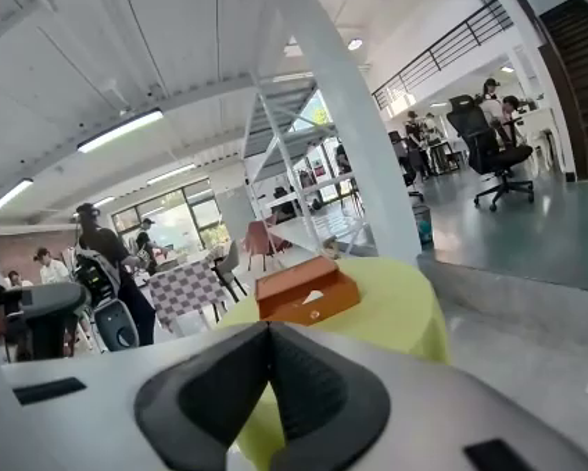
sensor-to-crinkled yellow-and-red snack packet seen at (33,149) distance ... not found
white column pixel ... (358,129)
